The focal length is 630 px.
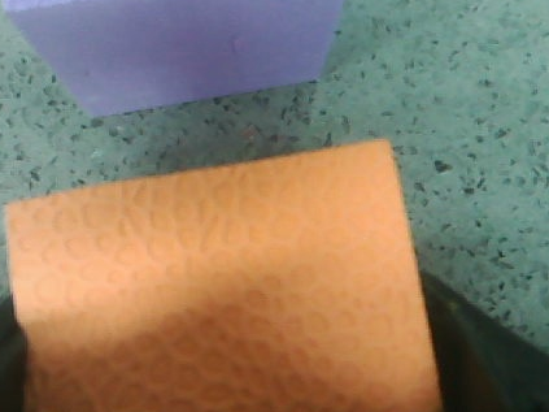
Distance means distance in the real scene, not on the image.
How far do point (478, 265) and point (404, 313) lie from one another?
71mm

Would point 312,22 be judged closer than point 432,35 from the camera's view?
Yes

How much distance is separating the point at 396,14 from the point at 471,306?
95 millimetres

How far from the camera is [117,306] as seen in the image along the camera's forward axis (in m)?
0.09

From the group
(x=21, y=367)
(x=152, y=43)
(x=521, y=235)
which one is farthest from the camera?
(x=521, y=235)

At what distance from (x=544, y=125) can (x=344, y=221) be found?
93 millimetres

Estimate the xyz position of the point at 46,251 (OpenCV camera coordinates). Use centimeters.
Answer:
(-3.4, 0.7, 9.2)

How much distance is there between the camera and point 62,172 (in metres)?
0.16

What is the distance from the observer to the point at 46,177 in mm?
159

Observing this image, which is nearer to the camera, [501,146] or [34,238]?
[34,238]

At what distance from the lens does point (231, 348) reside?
0.301 feet

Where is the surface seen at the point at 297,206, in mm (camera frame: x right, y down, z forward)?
(3, 0, 96)

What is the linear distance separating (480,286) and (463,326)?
6.8 cm

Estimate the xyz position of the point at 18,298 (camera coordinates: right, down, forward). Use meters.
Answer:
(-0.037, 0.013, 0.091)

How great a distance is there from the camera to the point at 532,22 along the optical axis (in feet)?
0.56

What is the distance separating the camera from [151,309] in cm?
9.2

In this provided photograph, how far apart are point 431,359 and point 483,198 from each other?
0.08 m

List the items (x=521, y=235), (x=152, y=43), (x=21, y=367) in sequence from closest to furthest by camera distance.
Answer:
1. (x=21, y=367)
2. (x=152, y=43)
3. (x=521, y=235)

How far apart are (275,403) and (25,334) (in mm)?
37

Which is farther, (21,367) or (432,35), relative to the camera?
(432,35)

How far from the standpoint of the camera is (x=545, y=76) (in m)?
0.17

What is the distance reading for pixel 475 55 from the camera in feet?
0.55

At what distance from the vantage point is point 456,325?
0.10 m
